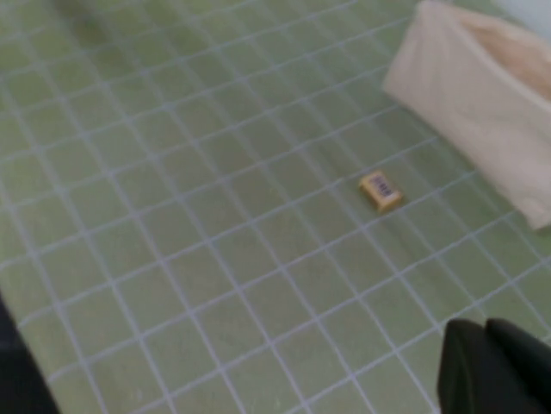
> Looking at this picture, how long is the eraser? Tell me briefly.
The actual length of the eraser is close to 3.5 centimeters.
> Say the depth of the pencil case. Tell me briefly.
The pencil case lies at roughly 41.8 centimeters from the camera.
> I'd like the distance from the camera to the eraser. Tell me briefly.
Looking through the camera, the eraser is about 44.2 centimeters away.
